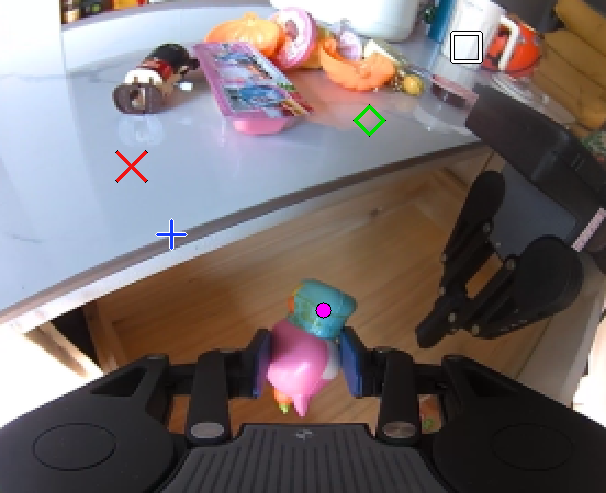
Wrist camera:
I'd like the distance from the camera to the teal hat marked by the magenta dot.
5.2 inches.
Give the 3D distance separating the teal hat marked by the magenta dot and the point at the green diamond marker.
5.9 inches.
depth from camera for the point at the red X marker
5.9 inches.
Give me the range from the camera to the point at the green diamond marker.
8.7 inches.
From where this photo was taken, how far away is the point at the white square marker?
16.7 inches.
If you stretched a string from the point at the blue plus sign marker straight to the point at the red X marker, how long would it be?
2.1 inches.
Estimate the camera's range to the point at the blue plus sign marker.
5.1 inches.
